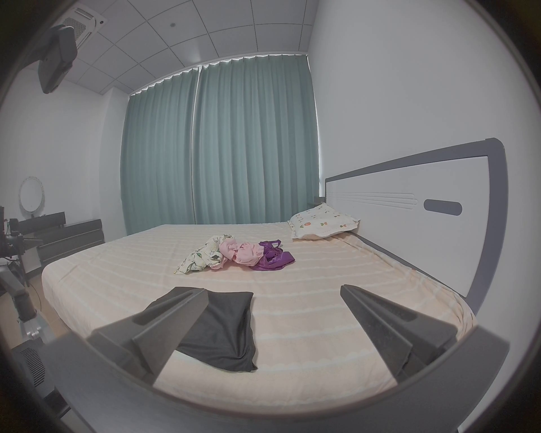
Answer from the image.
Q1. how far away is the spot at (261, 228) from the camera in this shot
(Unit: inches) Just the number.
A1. 52.0

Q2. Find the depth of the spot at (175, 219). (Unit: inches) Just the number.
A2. 77.0

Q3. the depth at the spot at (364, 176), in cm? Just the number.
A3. 77.4

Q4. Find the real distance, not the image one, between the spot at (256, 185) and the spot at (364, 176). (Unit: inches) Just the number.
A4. 52.1

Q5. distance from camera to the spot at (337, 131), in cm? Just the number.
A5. 112.3

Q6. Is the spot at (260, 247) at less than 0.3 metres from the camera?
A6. Nope.

